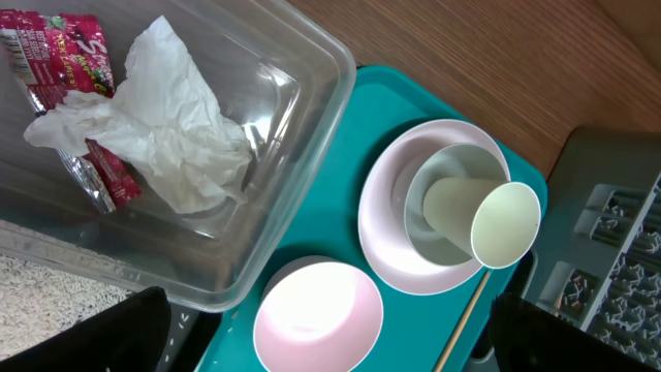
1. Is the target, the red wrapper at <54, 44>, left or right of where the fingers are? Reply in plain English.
Horizontally, the red wrapper at <54, 44> is offset from the gripper to the left.
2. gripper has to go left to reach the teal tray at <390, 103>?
Nope.
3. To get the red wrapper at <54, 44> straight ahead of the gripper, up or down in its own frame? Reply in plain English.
For pointing at the red wrapper at <54, 44>, the required vertical shift in the end effector's frame is up.
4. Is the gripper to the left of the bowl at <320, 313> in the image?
Nope.
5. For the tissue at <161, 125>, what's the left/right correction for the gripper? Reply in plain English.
Measured sideways from the fingers, the position of the tissue at <161, 125> is 12.2 centimeters to the left.
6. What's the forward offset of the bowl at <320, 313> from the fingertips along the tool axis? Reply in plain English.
The bowl at <320, 313> lies ahead of the gripper tips, along the gripper axis, by 17.5 centimeters.
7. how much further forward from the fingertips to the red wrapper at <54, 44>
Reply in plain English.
The along-axis distance from the fingertips to the red wrapper at <54, 44> works out to 16.2 centimeters.
